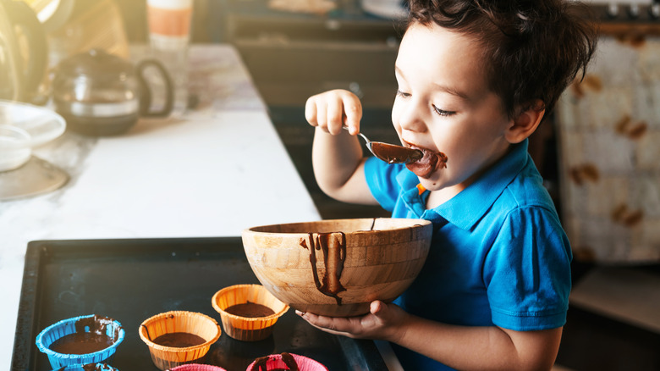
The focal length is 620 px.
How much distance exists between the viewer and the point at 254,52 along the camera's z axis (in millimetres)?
2732

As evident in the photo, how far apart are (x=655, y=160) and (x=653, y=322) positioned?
75 cm

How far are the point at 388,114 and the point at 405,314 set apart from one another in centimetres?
184

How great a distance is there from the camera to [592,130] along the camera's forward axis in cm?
278

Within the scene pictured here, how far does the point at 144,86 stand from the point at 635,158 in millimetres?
2209

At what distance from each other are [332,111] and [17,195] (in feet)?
2.21

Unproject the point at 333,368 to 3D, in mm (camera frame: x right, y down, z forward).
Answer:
(5, 228, 769)

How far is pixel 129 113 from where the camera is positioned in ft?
5.24

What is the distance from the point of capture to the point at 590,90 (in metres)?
2.78

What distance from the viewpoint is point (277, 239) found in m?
0.72

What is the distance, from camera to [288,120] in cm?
251

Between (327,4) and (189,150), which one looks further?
(327,4)

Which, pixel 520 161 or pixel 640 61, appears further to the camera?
pixel 640 61

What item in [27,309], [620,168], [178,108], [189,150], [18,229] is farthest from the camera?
[620,168]

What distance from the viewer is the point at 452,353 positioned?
0.86 metres

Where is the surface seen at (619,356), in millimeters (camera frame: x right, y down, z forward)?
(1089, 641, 2318)

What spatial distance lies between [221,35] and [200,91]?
1.02 metres

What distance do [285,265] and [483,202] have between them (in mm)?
337

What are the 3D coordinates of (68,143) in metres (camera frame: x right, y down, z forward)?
(-0.65, -0.10, 1.53)

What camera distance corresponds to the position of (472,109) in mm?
854

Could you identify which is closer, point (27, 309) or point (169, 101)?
point (27, 309)

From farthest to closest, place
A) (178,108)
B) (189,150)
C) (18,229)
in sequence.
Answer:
(178,108) → (189,150) → (18,229)

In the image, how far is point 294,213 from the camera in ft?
3.92
